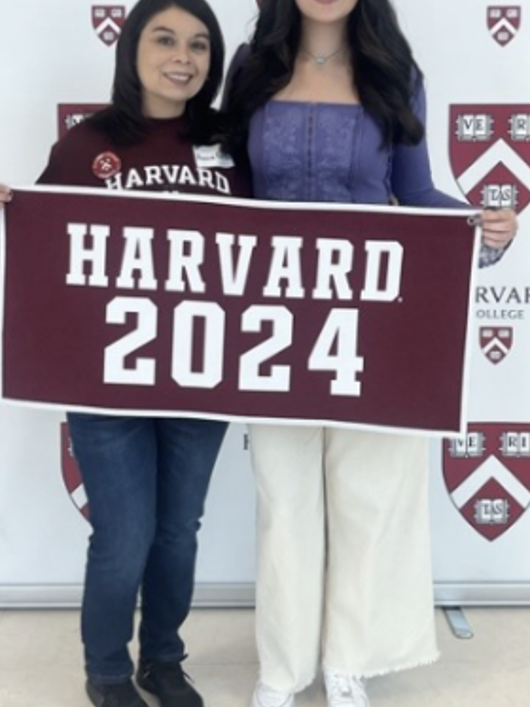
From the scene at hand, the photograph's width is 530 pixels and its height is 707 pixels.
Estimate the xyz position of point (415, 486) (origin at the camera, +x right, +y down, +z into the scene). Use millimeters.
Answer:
(338, 296, 2728)

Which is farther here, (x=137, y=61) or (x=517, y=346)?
(x=517, y=346)

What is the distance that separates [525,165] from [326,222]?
0.80 m

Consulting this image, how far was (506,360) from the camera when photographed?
3.17 metres

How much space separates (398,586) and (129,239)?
3.31 feet

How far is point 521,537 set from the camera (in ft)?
10.8

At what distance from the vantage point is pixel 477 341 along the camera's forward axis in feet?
10.4

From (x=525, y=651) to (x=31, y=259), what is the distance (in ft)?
5.27

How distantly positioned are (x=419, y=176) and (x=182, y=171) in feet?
1.73

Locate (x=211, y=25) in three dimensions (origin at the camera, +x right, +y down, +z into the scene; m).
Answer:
(-0.11, -0.70, 2.46)

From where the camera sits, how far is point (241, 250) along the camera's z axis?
2530mm

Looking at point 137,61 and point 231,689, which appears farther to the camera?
point 231,689

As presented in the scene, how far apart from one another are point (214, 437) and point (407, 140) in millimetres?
788

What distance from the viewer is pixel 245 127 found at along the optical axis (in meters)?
2.55

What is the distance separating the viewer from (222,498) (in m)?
3.24

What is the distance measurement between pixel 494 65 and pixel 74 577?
5.74ft

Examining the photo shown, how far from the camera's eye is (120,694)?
2.77 m

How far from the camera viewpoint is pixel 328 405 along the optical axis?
2581 mm

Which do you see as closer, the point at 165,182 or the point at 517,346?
the point at 165,182

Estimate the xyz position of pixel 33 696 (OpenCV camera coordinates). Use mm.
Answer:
(-550, 807, 2921)

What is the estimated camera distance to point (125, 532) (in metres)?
2.62
